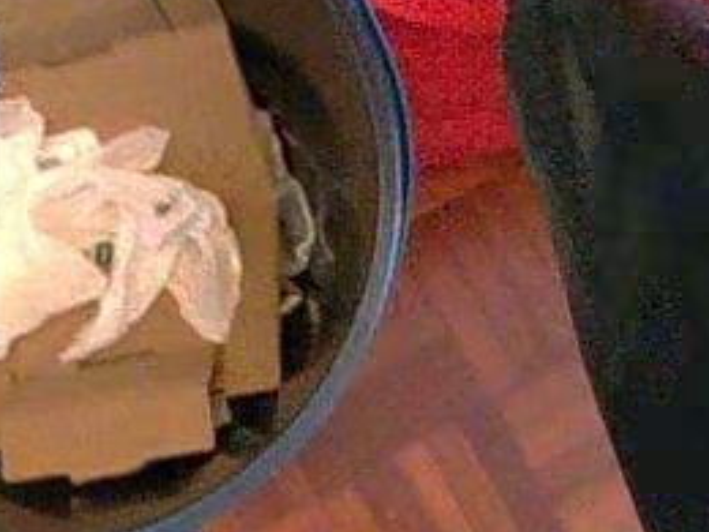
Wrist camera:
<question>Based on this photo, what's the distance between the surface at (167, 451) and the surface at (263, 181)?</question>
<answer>About 12.0 centimeters, straight-line.</answer>
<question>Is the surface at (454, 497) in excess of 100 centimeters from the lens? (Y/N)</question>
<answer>N.</answer>
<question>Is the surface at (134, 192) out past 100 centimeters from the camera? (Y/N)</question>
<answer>N.</answer>
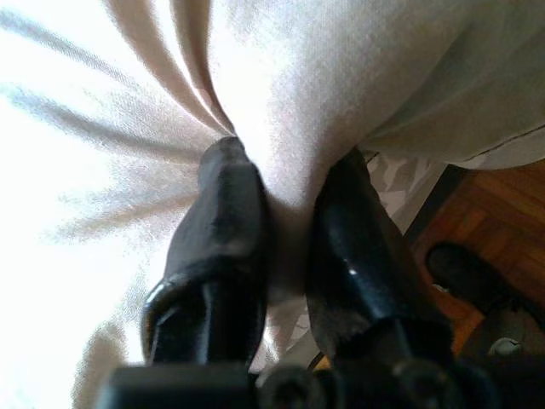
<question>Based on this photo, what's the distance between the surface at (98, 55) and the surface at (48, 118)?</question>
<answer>About 2.6 centimeters, straight-line.</answer>
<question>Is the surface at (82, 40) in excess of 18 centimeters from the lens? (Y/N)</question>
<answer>N.</answer>
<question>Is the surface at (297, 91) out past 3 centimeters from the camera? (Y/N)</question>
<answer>Y.</answer>
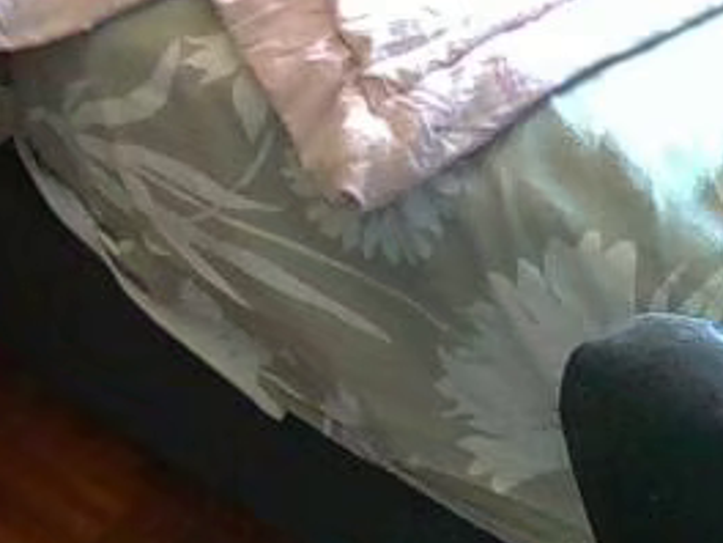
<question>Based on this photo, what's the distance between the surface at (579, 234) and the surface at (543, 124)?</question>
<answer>About 5.8 centimeters, straight-line.</answer>
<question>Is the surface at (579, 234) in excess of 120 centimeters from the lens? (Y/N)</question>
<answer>N.</answer>
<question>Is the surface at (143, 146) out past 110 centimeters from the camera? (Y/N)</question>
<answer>N.</answer>
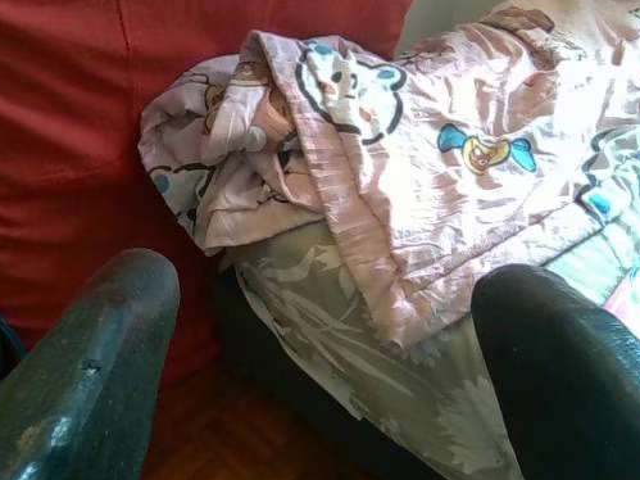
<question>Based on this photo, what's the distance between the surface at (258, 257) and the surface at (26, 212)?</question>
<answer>About 30.3 centimeters, straight-line.</answer>
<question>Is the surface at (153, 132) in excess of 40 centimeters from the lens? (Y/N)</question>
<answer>Y.</answer>
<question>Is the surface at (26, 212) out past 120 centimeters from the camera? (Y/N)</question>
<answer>N.</answer>
